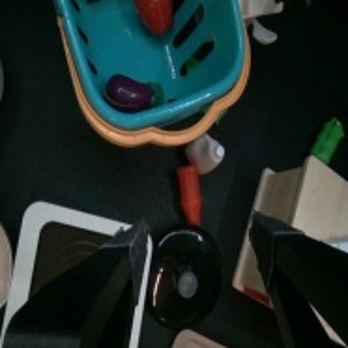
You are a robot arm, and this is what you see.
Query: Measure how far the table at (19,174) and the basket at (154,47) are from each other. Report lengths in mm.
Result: Around 226 mm.
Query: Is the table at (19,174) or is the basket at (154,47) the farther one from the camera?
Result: The basket.
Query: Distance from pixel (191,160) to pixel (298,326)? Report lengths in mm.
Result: Around 326 mm.
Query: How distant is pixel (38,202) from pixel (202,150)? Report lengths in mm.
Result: Around 212 mm.
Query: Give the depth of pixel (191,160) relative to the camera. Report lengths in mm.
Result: Around 427 mm.
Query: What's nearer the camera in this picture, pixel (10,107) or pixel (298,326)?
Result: Pixel (298,326).
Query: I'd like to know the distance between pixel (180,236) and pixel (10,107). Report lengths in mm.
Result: Around 254 mm.
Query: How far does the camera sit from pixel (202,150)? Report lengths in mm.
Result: Around 400 mm.
